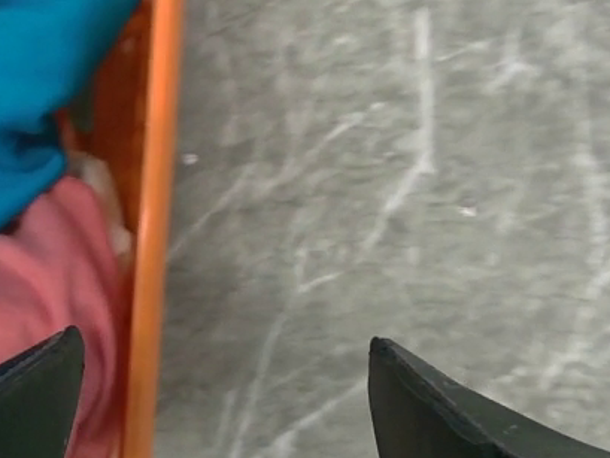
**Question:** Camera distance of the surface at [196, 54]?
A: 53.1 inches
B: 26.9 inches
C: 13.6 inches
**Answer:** C

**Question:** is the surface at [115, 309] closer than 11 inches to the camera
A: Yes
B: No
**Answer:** A

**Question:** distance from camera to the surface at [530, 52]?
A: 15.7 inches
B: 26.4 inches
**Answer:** A

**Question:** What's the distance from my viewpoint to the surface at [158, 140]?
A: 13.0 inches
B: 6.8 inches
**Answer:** B

